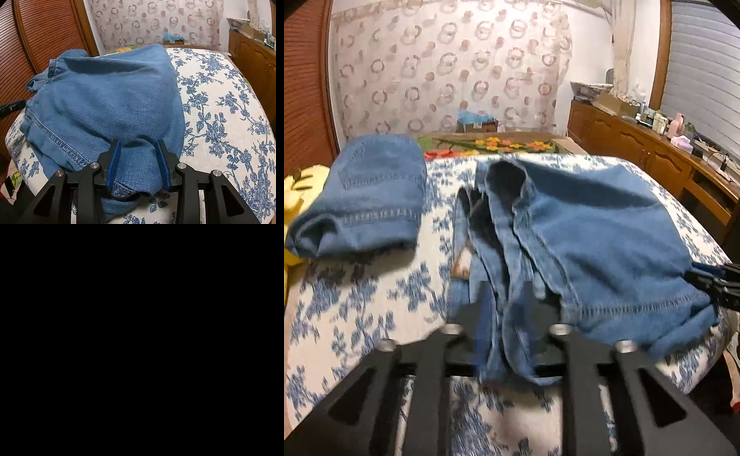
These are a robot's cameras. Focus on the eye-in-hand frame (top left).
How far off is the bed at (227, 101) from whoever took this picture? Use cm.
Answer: Approx. 14 centimetres
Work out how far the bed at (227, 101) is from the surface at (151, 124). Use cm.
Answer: Approx. 12 centimetres
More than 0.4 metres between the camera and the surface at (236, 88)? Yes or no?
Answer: No
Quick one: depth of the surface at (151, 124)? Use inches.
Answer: Approx. 4 inches
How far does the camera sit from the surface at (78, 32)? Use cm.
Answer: Approx. 101 centimetres
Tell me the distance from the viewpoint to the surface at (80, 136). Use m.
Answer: Approx. 0.12 metres
